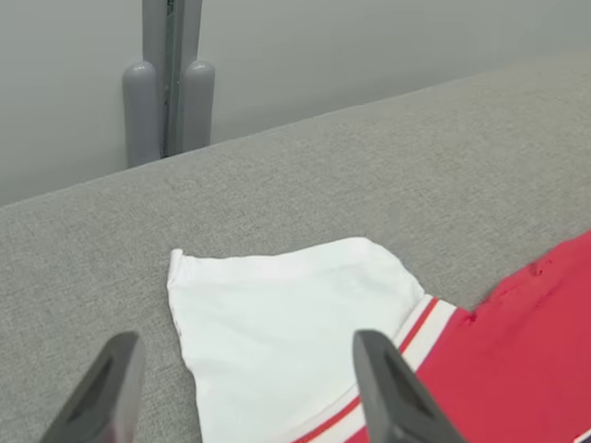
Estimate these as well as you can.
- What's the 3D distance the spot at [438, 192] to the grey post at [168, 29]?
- 37.7 centimeters.
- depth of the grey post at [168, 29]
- 59.3 centimeters.
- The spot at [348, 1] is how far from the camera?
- 68.8 centimeters.
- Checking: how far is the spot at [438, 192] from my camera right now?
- 35.9 centimeters.
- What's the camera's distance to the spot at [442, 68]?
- 87.6 centimeters.
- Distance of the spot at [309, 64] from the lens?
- 73.3 centimeters.
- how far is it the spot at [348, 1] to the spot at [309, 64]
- 8.8 centimeters.
